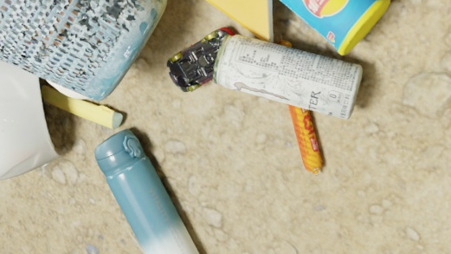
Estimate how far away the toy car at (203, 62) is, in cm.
91.7
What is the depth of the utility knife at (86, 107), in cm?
107.5
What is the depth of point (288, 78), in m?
0.794
